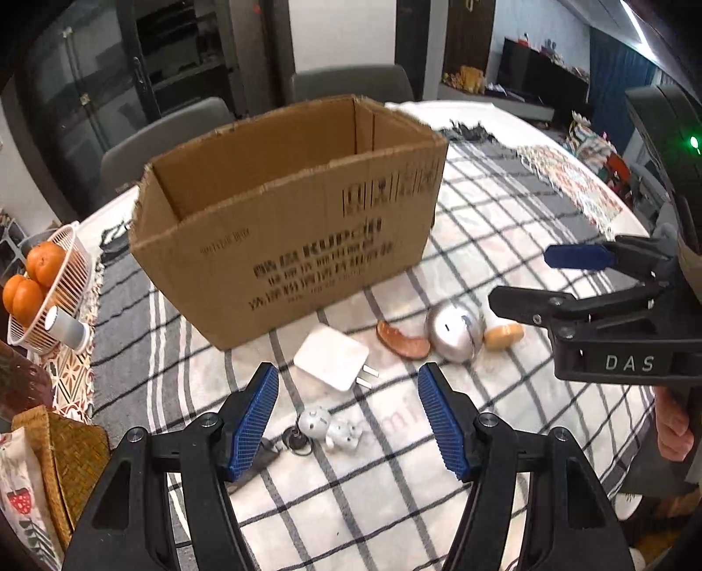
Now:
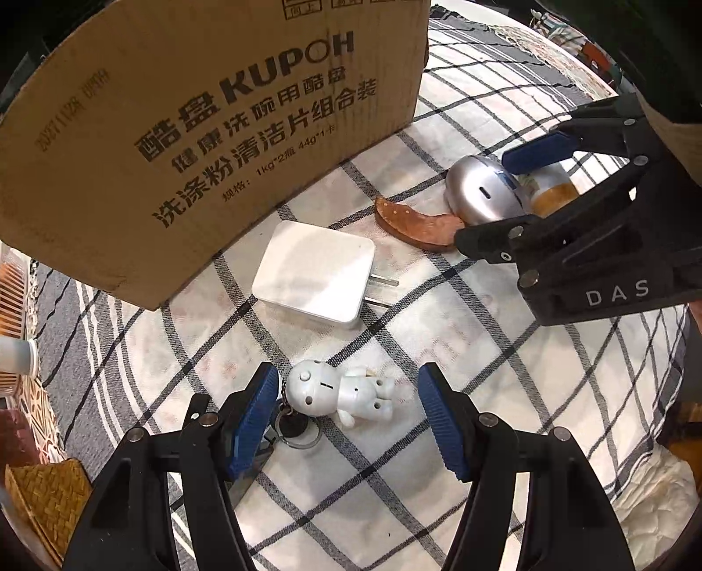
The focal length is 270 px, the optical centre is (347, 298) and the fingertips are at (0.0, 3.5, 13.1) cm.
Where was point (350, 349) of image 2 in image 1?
[341, 407]
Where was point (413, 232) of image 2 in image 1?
[396, 346]
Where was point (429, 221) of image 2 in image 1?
[408, 341]
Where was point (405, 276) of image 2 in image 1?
[385, 371]
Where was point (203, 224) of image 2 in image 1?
[272, 312]
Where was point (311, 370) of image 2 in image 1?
[317, 410]
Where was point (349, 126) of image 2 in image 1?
[373, 268]
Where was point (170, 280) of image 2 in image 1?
[239, 338]
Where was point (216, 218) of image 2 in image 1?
[280, 311]
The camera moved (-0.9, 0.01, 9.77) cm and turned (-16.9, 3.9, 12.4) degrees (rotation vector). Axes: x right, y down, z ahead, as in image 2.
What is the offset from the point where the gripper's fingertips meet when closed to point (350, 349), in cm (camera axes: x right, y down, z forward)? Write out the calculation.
Match in image 1: (341, 407)
Lens distortion: too large to triangulate
Estimated depth ≈ 14.0 cm
Right of the camera = (x − centre x) × depth ÷ focal length = (350 − 347) × 14.0 ÷ 270 = 0.2 cm
Down from the camera = (y − centre y) × depth ÷ focal length = (349 − 298) × 14.0 ÷ 270 = 2.6 cm
From the fingertips = (right, down, depth) − fingertips = (0.2, 2.6, 14.0) − (0.0, 3.5, 13.1) = (0.2, -0.9, 0.9) cm
Between the fingers? maybe
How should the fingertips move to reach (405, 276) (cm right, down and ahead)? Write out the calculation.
Match in image 1: (385, 371)
Lens distortion: small
Corrected for the turn = (385, 371) rotated by (16.9, -3.9, -12.4) degrees = (371, 283)
Disparity in x = 371 − 405 = -34 px
Pixels from centre = 371 − 347 = 24 px
Depth = (focal length × move right − pixels from centre × move ahead) ÷ disparity = (270 × (-0.9) − 24 × 9.77) ÷ (-34) = (-243 − 234.48) ÷ (-34) = -477.48 ÷ (-34) = 14.0 cm
Right of the camera = (x − centre x) × depth ÷ focal length = (405 − 347) × 14.0 ÷ 270 = 3.0 cm
Down from the camera = (y − centre y) × depth ÷ focal length = (276 − 298) × 14.0 ÷ 270 = -1.1 cm
From the fingertips = (right, down, depth) − fingertips = (3.0, -1.1, 14.0) − (0.0, 3.5, 13.1) = (3.0, -4.6, 0.9) cm
Between the fingers? no
